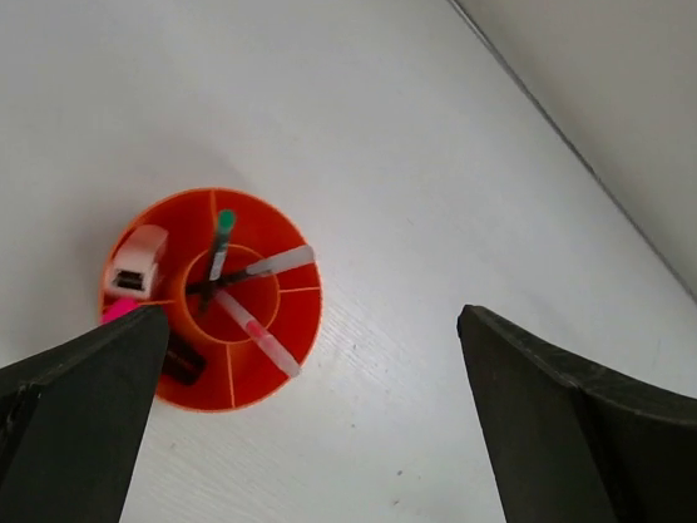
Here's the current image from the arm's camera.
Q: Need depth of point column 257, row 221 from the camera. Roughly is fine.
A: Approximately 35 cm.
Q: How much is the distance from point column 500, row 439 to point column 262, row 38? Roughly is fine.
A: I get 45 cm.
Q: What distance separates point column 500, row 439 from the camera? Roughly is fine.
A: I'd estimate 12 cm.
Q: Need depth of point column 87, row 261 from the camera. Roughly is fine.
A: That's 36 cm.
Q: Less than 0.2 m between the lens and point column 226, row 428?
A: No
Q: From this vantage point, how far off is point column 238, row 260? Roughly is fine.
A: Depth: 31 cm.
